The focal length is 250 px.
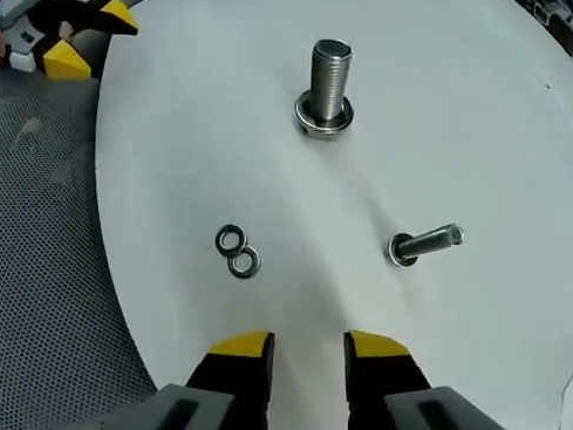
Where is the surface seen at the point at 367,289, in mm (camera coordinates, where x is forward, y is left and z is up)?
(134, -47, -43)

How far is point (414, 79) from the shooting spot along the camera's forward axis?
172 millimetres

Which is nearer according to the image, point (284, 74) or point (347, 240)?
point (347, 240)

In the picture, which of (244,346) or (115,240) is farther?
(115,240)

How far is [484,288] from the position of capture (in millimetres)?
126

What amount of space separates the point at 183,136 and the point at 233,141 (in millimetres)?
42

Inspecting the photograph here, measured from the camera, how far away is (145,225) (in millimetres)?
152

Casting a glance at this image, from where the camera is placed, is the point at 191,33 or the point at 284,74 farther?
the point at 191,33

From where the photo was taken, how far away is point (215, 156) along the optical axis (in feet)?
0.529

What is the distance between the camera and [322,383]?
121mm

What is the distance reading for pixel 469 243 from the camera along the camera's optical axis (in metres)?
0.136

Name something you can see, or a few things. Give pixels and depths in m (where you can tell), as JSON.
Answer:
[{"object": "thinner stud", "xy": [421, 245], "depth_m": 0.104}, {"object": "white table", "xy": [470, 121], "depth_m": 0.160}, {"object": "thick threaded stud", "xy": [327, 87], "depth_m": 0.118}, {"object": "grey mesh chair", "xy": [25, 297]}]

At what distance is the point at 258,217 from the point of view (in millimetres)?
149

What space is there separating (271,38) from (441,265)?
0.239 meters

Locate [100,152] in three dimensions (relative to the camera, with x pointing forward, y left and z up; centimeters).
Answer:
(17.4, 17.0, 5.8)

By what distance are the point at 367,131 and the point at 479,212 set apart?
0.103 m

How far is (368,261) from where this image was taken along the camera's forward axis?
0.453 ft

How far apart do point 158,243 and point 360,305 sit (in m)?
0.133
